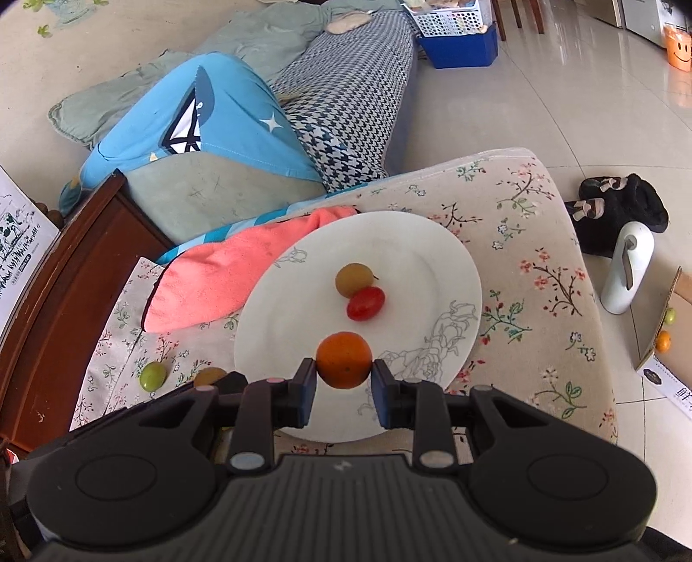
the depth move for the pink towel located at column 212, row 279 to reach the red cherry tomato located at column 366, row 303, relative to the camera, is closer
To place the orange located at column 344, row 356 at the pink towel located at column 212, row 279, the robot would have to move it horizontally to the left in the image.
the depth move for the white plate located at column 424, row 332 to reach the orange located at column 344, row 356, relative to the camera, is closer
